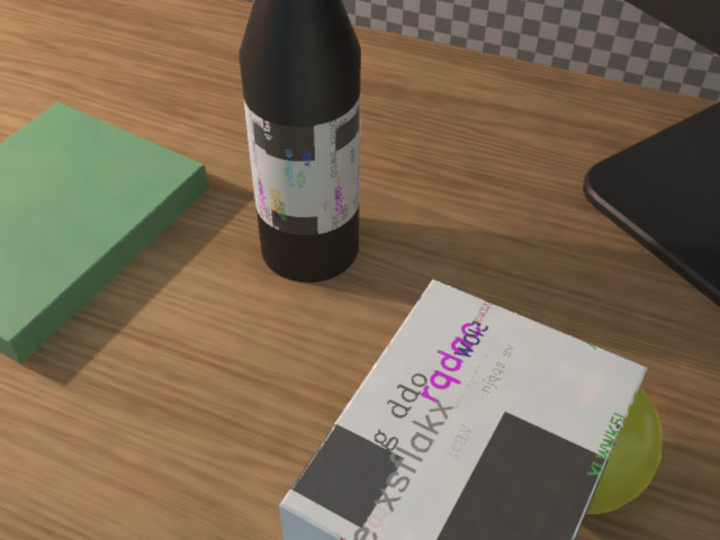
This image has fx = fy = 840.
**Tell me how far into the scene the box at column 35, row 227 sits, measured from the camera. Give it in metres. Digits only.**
0.492

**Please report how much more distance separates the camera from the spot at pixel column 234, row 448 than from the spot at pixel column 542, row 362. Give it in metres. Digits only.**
0.166

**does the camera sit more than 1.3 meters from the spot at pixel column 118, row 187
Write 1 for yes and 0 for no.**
0

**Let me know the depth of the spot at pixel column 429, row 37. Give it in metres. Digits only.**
0.815

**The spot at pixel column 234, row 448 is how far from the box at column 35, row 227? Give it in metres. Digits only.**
0.188

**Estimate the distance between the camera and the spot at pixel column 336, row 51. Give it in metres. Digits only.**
0.391

